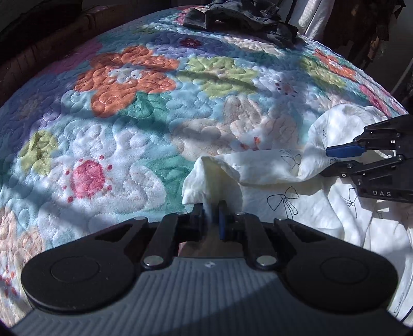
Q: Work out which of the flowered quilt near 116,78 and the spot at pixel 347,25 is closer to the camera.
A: the flowered quilt near 116,78
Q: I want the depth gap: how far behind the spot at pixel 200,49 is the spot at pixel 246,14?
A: 7.8 cm
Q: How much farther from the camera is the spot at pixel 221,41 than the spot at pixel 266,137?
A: 15.0 cm
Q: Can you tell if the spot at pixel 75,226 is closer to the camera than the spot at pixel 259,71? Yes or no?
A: yes
